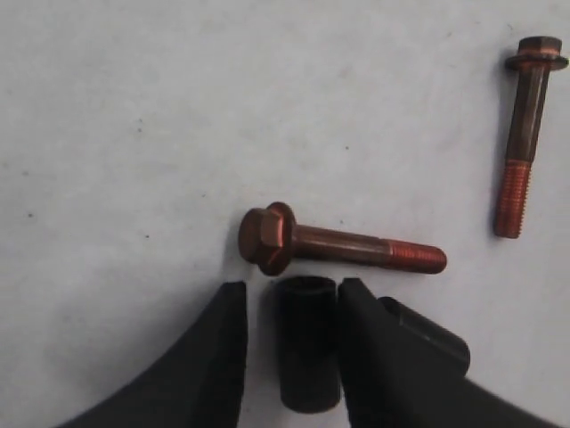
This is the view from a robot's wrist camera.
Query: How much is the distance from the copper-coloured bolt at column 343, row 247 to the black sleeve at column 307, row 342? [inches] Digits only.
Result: 1.1
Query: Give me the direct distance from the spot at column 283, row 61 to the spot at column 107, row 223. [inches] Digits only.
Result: 2.6
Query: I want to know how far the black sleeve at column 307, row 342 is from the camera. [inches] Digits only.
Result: 4.5
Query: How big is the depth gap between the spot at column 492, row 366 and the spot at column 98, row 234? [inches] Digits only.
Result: 2.3
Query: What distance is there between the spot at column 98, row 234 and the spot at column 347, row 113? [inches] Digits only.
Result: 3.2
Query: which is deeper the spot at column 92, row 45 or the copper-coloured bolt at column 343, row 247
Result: copper-coloured bolt at column 343, row 247
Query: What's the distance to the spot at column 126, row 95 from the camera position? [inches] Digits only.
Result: 4.4
